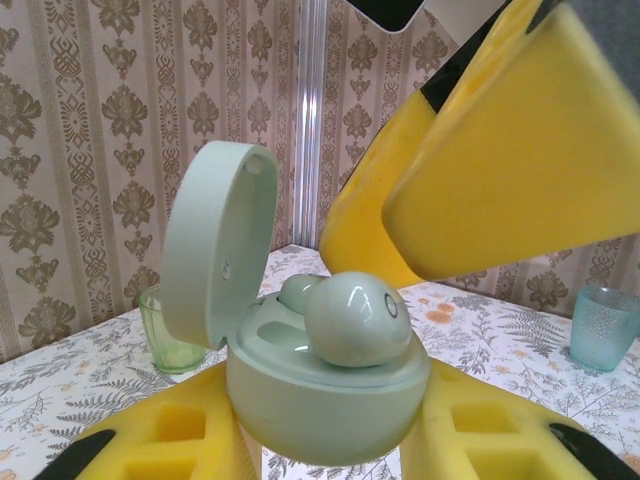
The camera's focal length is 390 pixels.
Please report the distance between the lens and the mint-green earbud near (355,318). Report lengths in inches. approximately 2.5 in
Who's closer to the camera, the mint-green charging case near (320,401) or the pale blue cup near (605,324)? the mint-green charging case
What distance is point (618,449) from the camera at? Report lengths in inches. approximately 15.5 in
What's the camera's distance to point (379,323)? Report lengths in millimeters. approximately 64 mm
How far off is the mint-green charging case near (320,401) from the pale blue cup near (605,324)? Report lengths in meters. approximately 0.563 m
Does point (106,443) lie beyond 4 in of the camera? no
